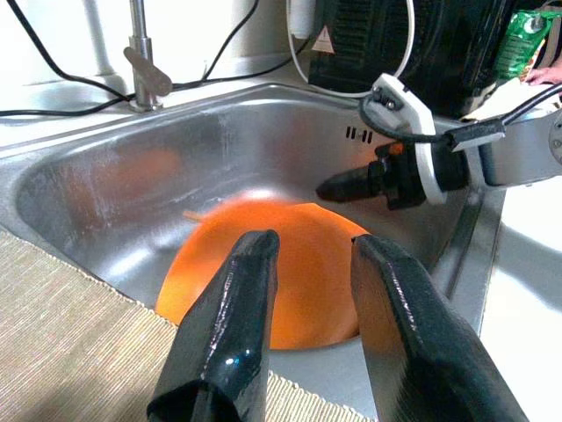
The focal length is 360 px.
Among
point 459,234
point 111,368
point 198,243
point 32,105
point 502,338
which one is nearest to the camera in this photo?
point 111,368

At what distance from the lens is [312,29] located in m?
0.623

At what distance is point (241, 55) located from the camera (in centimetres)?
69.2

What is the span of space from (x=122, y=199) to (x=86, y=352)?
0.983 ft

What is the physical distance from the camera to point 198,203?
544 mm

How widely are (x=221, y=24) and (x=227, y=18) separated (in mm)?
18

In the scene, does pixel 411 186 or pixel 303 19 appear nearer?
pixel 411 186

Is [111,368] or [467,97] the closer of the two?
[111,368]

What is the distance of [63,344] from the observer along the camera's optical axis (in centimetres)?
16.4

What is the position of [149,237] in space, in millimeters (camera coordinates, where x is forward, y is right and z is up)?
(479, -180, -34)

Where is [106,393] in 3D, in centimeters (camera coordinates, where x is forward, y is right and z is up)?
(14.5, -7.2, -7.4)

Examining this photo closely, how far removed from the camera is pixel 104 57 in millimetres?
472

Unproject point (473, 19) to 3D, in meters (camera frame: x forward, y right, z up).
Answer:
(0.497, 0.271, 0.274)

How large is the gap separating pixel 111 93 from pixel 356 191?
364 millimetres

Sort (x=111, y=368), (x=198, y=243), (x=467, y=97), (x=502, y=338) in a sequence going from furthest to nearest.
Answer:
1. (x=467, y=97)
2. (x=198, y=243)
3. (x=502, y=338)
4. (x=111, y=368)

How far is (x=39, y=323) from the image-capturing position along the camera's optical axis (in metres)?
0.174

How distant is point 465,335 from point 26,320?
0.197 meters

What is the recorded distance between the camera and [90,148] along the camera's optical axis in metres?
0.381

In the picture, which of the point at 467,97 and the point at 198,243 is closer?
the point at 198,243

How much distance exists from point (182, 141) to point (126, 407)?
15.52 inches

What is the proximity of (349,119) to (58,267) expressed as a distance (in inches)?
18.50

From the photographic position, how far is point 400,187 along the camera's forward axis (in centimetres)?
30.6

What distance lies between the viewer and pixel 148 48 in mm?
447
